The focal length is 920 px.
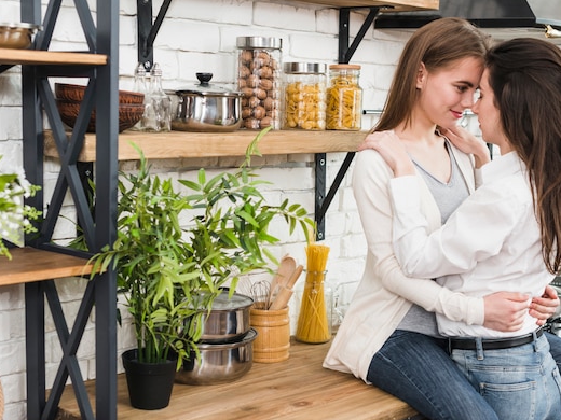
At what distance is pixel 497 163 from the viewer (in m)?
2.16

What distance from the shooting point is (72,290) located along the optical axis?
2225 millimetres

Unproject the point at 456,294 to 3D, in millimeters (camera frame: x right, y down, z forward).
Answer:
(426, 204, 2209)

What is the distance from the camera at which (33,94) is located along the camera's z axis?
79.1 inches

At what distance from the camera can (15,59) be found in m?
1.69

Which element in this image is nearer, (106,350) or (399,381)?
(106,350)

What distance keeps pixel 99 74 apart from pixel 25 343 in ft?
2.29

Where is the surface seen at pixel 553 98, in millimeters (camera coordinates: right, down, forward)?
(625, -255, 2086)

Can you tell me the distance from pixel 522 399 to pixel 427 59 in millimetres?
883

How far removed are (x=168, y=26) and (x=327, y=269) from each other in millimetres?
954

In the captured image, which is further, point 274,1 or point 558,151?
point 274,1

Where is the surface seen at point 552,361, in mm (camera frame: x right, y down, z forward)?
(691, 384, 2318)

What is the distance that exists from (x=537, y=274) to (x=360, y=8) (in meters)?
1.02

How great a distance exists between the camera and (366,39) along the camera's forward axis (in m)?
2.87

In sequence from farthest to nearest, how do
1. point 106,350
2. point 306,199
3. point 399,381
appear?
point 306,199 → point 399,381 → point 106,350

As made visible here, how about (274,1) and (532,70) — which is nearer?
(532,70)

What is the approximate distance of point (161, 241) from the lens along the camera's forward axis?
1.89m

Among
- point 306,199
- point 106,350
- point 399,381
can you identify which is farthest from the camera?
point 306,199

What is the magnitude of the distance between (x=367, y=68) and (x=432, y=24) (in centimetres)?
53

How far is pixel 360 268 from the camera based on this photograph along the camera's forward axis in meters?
2.99

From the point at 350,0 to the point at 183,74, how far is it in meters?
0.51

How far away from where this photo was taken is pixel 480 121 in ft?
7.33

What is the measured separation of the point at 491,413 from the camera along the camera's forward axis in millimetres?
2125
